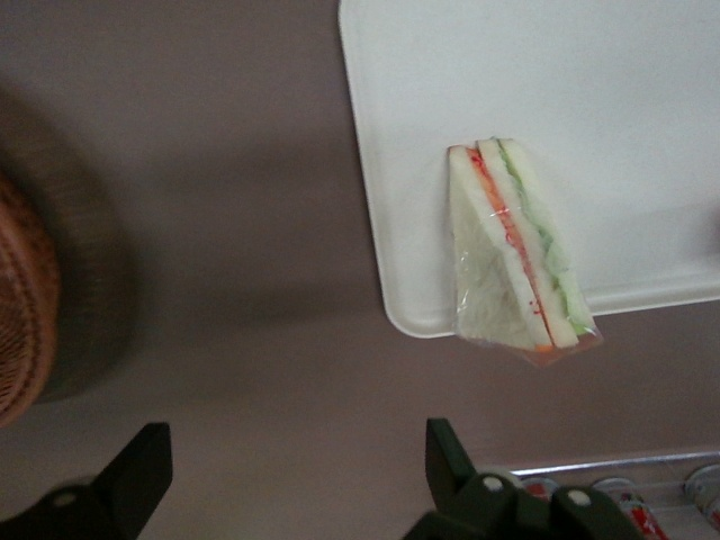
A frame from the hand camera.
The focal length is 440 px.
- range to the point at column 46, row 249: 0.309 meters
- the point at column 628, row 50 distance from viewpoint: 0.279 meters
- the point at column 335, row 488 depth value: 0.446 meters
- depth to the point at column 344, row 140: 0.305 meters
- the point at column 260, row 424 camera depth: 0.412 meters
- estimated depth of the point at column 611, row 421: 0.405 meters
